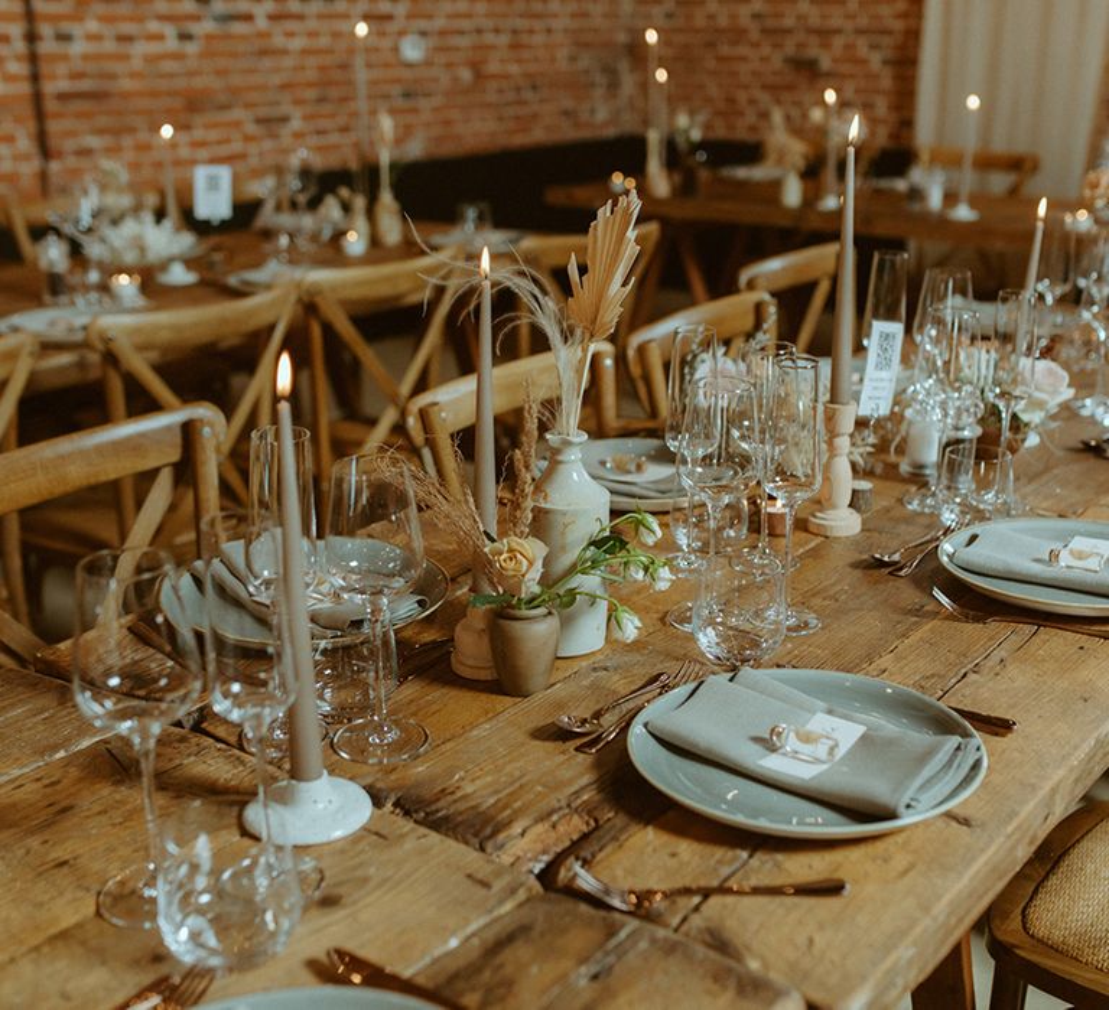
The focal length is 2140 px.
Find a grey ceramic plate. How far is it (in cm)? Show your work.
Location: (779, 802)
Endpoints: (643, 776), (984, 751)
Apparent span = sqrt((984 - 643)^2 + (776 - 751)^2) = 342 px
Physical span: about 24.2 cm
Distance from the camera = focal length * physical span / apparent span = 2140 * 24.2 / 342 = 151.4 cm
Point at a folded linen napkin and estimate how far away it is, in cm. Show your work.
Location: (841, 782)
Endpoints: (653, 719), (962, 779)
Apparent span = sqrt((962 - 653)^2 + (779 - 719)^2) = 315 px
Physical span: about 22.6 cm
Distance from the camera = focal length * physical span / apparent span = 2140 * 22.6 / 315 = 153.5 cm
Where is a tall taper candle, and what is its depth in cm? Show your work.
Location: (295, 593)
Endpoints: (283, 354), (306, 781)
Apparent span = sqrt((306 - 283)^2 + (781 - 354)^2) = 428 px
Physical span: about 28.2 cm
Distance from the camera = focal length * physical span / apparent span = 2140 * 28.2 / 428 = 141.0 cm
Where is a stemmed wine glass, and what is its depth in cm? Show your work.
Location: (133, 683)
Endpoints: (130, 550), (142, 928)
Apparent span = sqrt((142 - 130)^2 + (928 - 550)^2) = 378 px
Physical span: about 25.1 cm
Distance from the camera = focal length * physical span / apparent span = 2140 * 25.1 / 378 = 142.1 cm
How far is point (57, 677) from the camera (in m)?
1.756
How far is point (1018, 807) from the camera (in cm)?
148.8
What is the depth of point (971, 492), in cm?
210.9
